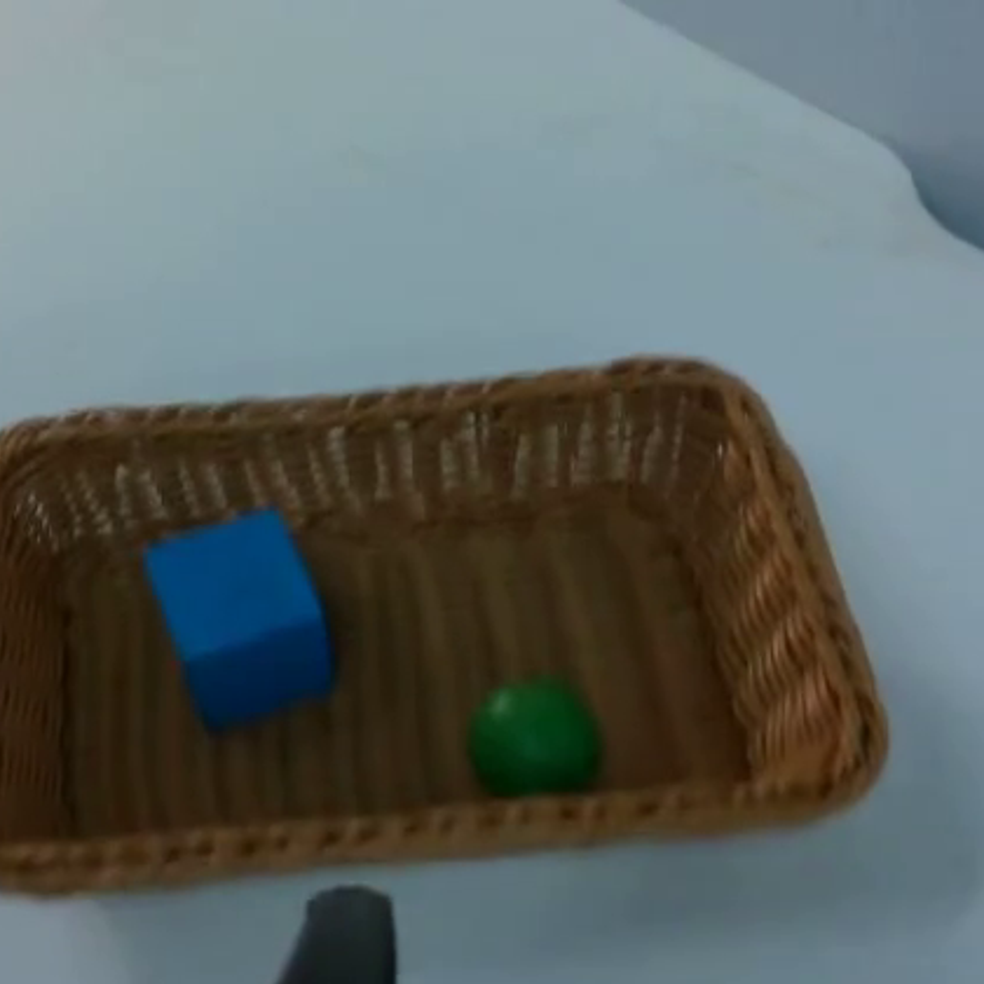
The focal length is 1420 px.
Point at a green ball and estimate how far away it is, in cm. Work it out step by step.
Location: (535, 739)
Opposite edges: (469, 736), (600, 736)
Span in pixels = 600 − 469 = 131 px
Actual span ≈ 4.3 cm
Distance = focal length × actual span / span in pixels = 1420 × 4.3 / 131 = 46.6 cm
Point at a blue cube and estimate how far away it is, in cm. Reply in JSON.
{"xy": [240, 612], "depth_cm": 47.5}
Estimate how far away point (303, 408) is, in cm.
52.9
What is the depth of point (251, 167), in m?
0.69
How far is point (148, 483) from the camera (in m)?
0.54
